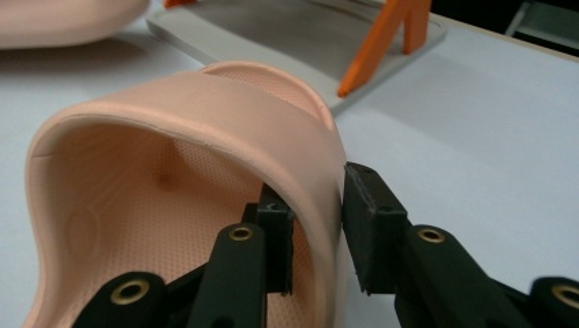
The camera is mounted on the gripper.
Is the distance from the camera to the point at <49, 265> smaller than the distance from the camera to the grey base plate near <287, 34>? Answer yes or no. Yes.
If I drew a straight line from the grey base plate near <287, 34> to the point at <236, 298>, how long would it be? About 29.2cm.
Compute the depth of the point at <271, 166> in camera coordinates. About 7.4cm.
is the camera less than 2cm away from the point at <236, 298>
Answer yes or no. No.
